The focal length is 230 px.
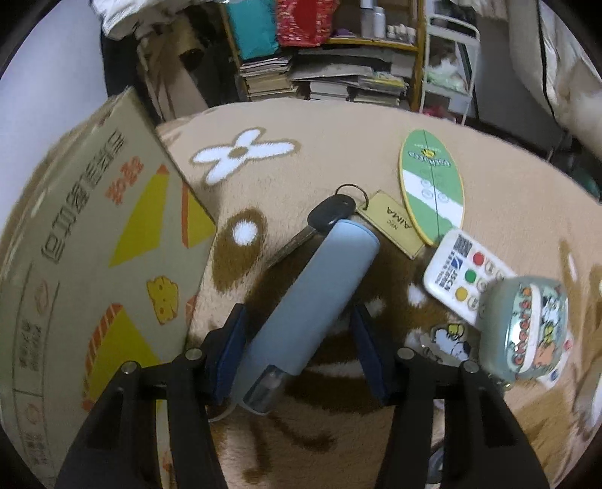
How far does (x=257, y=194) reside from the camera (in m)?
0.167

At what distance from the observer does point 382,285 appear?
124 mm

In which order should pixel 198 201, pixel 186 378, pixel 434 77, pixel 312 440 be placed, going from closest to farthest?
1. pixel 186 378
2. pixel 312 440
3. pixel 198 201
4. pixel 434 77

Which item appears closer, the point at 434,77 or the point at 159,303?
the point at 159,303

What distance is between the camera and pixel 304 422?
9.4 cm

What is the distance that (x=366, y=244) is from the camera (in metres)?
0.114

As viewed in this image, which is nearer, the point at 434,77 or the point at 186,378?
the point at 186,378

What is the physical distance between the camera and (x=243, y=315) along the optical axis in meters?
0.106

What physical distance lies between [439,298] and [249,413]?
0.384ft

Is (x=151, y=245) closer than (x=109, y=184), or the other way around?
(x=109, y=184)

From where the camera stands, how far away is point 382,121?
0.690 ft

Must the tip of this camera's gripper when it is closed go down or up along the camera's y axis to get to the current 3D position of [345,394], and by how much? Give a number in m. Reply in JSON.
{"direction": "down", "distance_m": 0.036}

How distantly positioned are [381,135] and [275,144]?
0.102 metres

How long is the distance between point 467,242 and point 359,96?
0.875 metres

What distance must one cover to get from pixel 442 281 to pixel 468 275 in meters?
0.018

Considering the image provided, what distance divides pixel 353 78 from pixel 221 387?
93.7 centimetres

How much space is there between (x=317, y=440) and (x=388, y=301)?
85 mm

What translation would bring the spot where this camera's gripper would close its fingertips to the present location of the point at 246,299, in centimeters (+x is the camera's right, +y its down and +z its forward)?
(-3.3, -0.8, 0.1)

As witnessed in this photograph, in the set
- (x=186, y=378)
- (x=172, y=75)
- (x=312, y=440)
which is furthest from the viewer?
(x=172, y=75)

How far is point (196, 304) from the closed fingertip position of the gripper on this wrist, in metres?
0.066

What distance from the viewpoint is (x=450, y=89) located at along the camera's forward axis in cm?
52.6

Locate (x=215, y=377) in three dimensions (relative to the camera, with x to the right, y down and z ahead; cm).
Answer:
(-2.9, 4.3, 6.5)

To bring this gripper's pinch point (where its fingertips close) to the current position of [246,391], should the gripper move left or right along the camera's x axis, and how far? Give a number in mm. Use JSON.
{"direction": "left", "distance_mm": 25}

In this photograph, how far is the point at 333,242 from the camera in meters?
0.114

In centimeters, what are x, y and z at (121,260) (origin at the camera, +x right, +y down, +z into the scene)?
(-7.1, 0.4, 7.2)

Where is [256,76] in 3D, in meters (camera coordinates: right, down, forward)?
(-0.168, -0.652, 0.686)

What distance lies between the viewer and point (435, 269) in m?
0.107
